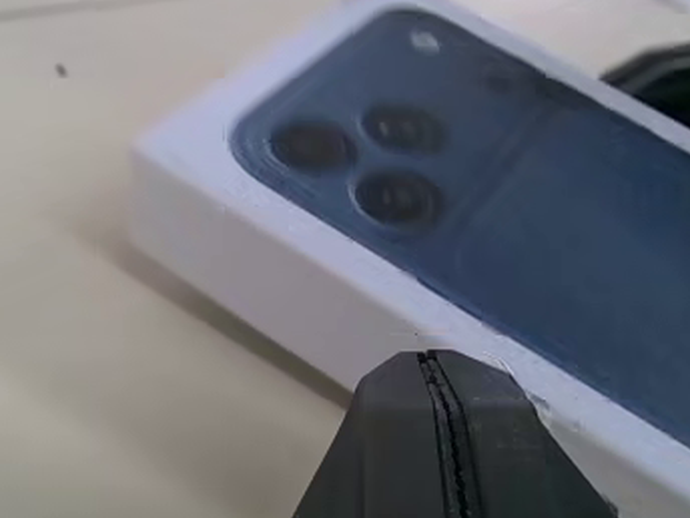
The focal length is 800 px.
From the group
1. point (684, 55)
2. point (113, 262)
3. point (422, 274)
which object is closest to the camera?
point (422, 274)

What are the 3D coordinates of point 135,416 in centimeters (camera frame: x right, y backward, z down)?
(-3.8, -14.2, 2.9)

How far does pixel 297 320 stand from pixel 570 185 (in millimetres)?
62

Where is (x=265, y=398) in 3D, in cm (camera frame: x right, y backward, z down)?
(-1.6, -15.6, 2.8)

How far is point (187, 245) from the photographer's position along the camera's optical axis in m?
0.15

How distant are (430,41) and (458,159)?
45 millimetres

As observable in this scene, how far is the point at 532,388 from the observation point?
11.8 cm

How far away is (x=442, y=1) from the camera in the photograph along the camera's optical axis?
0.664ft

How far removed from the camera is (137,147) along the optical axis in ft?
0.45

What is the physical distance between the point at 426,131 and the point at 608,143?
0.04 m

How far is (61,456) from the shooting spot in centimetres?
13.1

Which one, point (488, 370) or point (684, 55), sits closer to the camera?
point (488, 370)

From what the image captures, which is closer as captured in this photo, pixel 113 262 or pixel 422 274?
pixel 422 274

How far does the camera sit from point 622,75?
0.23 m

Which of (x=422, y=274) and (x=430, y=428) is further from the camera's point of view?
(x=422, y=274)

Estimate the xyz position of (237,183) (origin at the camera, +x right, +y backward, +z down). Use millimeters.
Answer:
(-19, -138, -13)

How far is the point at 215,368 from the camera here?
0.519 ft

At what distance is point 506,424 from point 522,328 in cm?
5.4

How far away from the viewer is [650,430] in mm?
118

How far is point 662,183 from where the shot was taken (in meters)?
0.17

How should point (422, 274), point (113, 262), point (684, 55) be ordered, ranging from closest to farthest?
point (422, 274) → point (113, 262) → point (684, 55)

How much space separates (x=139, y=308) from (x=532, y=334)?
0.08 metres

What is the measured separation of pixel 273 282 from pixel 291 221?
0.01 metres
